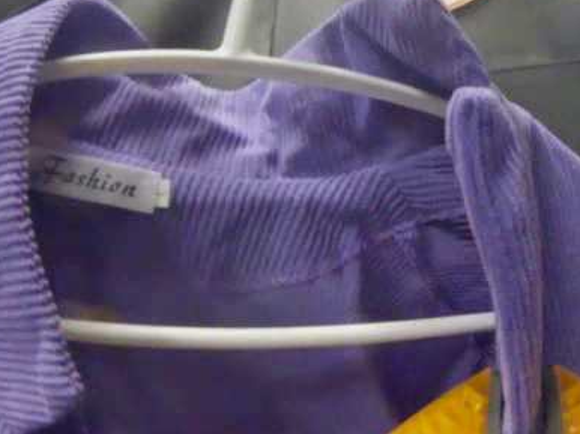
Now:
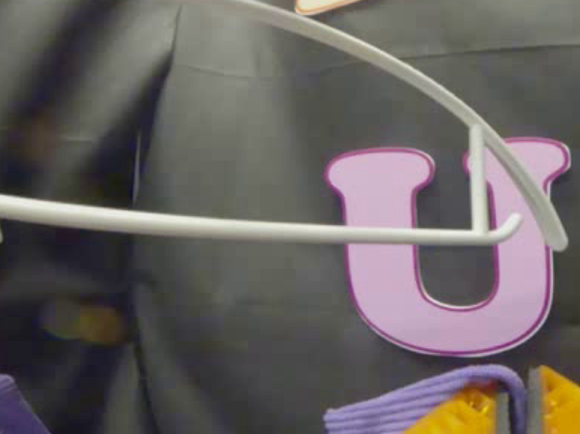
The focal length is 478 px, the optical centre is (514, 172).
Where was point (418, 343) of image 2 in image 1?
hidden
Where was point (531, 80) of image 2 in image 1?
out of view
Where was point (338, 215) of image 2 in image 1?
hidden
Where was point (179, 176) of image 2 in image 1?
hidden
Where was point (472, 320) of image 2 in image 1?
hidden
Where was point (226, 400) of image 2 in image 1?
hidden
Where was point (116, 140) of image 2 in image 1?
hidden
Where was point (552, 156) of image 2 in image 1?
out of view
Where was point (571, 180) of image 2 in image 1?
out of view
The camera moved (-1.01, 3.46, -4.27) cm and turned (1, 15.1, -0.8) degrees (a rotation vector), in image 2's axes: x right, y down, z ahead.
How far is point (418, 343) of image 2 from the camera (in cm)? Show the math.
In image 1: hidden, so can't triangulate
Depth ≈ 53.1 cm
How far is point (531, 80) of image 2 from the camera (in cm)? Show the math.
In image 1: out of view, so can't triangulate
Depth ≈ 57.3 cm
